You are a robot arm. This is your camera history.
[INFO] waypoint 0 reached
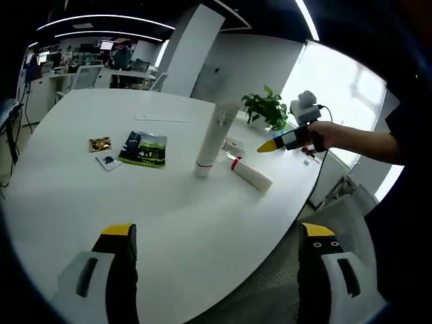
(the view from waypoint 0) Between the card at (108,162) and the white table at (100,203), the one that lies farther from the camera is the card.
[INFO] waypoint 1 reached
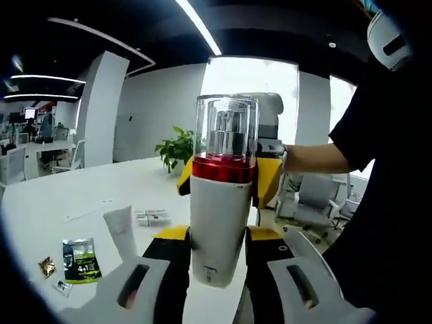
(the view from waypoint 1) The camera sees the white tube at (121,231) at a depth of 19 centimeters.
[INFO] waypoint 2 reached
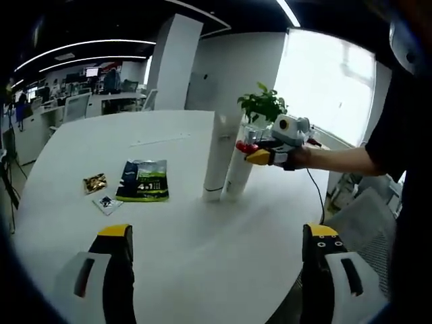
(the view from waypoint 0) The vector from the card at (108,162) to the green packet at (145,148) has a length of 11 centimeters.
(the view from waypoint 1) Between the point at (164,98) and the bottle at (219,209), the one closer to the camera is the bottle at (219,209).
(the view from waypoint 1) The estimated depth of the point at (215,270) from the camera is 9 centimeters.
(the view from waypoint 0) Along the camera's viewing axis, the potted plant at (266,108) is 96 centimeters out.
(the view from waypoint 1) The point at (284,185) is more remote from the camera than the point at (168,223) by 177 centimeters.
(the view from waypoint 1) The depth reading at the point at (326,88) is 180 centimeters.
